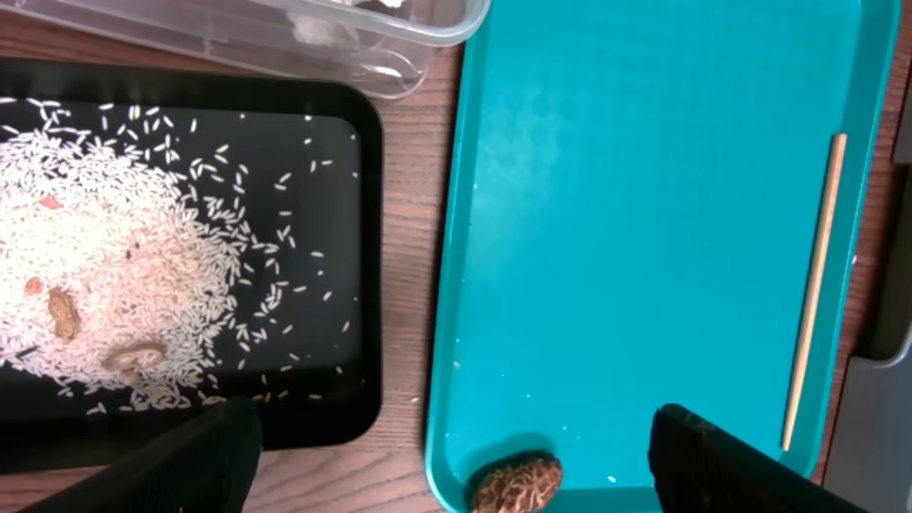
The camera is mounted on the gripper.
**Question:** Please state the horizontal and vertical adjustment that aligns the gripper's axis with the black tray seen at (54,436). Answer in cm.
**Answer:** Left by 21.1 cm; down by 11.9 cm.

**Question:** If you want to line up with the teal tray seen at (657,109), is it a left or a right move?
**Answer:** Right.

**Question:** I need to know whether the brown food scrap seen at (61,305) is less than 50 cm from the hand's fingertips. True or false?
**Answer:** True.

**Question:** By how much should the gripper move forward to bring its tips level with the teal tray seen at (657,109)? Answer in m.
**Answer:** 0.246 m.

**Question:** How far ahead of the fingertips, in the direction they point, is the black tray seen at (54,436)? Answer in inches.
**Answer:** 4.1 in.

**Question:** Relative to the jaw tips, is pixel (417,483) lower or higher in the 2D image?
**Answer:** Lower.

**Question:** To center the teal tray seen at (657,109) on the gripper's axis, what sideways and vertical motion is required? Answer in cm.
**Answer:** Right by 13.2 cm; up by 2.6 cm.

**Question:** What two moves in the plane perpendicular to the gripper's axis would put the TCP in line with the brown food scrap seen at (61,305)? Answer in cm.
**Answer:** Left by 20.3 cm; down by 5.4 cm.

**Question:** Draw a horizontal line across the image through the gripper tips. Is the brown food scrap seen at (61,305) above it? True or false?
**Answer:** True.

